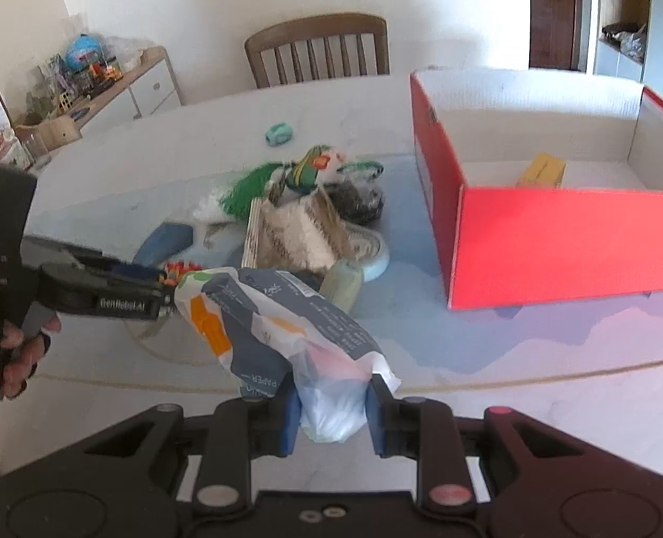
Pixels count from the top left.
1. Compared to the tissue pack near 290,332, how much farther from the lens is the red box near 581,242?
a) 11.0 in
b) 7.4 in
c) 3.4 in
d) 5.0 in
c) 3.4 in
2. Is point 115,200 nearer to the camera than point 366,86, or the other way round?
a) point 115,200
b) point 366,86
a) point 115,200
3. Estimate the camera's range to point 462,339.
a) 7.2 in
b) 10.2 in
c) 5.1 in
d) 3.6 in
b) 10.2 in
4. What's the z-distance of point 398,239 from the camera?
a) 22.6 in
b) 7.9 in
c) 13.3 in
c) 13.3 in
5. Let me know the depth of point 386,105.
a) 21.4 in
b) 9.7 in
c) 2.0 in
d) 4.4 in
a) 21.4 in
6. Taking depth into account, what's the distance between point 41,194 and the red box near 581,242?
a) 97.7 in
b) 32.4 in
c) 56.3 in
b) 32.4 in
